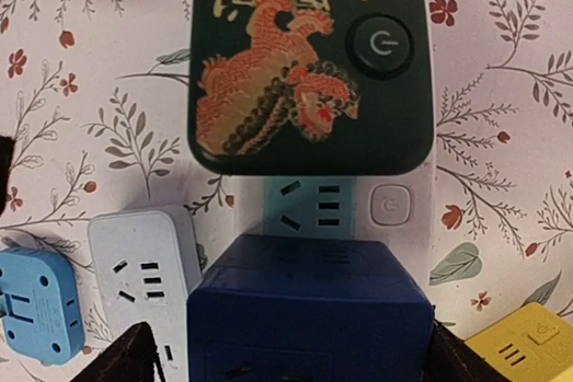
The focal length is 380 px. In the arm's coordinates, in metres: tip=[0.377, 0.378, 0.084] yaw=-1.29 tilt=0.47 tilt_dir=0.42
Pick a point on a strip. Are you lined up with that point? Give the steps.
Strip: pixel (410, 193)
Where the gripper would land: (282, 343)
Error right in the image: about 0.048 m
Error up in the image: about 0.036 m
Image right, in the arm's axes = (cos(yaw), sin(yaw)) = (cos(-1.29), sin(-1.29)) = (0.277, -0.961)
Image up, in the arm's axes = (-sin(yaw), cos(yaw)) = (0.961, 0.277)
Move = error right * image right + error up * image up = 0.048 * (0.277, -0.961) + 0.036 * (0.961, 0.277) = (0.048, -0.036) m
Target = tip + move = (0.377, 0.378) + (0.048, -0.036) = (0.425, 0.342) m
Length of the move = sqrt(0.048^2 + (-0.036)^2) = 0.060 m
Lined up (within 0.02 m)? 0.060 >= 0.02, so no
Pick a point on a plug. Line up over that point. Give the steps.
Plug: pixel (308, 57)
Where the gripper would land: (282, 343)
Error right in the image: about 0.008 m
Error up in the image: about 0.073 m
Image right, in the arm's axes = (cos(yaw), sin(yaw)) = (cos(-1.29), sin(-1.29)) = (0.277, -0.961)
Image up, in the arm's axes = (-sin(yaw), cos(yaw)) = (0.961, 0.277)
Move = error right * image right + error up * image up = 0.008 * (0.277, -0.961) + 0.073 * (0.961, 0.277) = (0.072, 0.013) m
Target = tip + move = (0.377, 0.378) + (0.072, 0.013) = (0.449, 0.391) m
Length of the move = sqrt(0.072^2 + 0.013^2) = 0.073 m
Lined up to begin with (within 0.02 m)? 0.073 >= 0.02, so no
